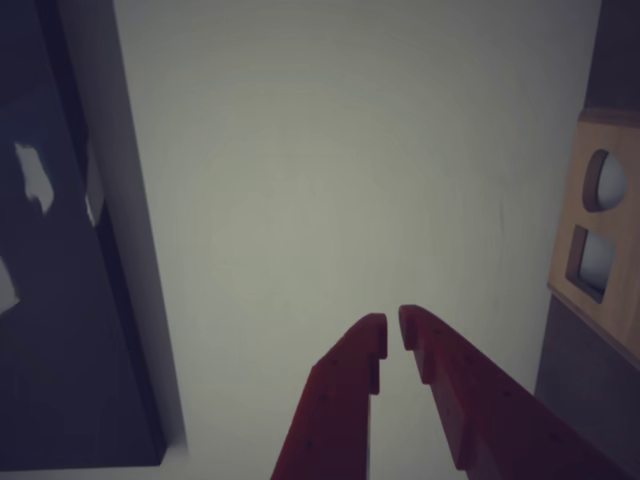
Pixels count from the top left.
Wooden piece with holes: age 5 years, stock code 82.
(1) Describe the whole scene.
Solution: Two red gripper fingers reach in from the bottom over a mostly empty, pale surface. A large dark bluish object with a few light patches fills the left side, and a light wooden piece with a round hole and a squarish hole is partly visible at the right edge. The lighting is dim.
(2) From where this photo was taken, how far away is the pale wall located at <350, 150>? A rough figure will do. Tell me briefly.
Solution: About 66 centimetres.
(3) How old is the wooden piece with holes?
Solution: The wooden piece is 5 years old.
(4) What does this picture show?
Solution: It shows red gripper fingers over a plain pale surface, with a dark object on the left and a wooden piece with cut-out holes on the right.
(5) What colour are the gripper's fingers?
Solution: The gripper's fingers are red.
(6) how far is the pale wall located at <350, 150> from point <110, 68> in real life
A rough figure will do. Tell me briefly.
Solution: ~18 centimetres
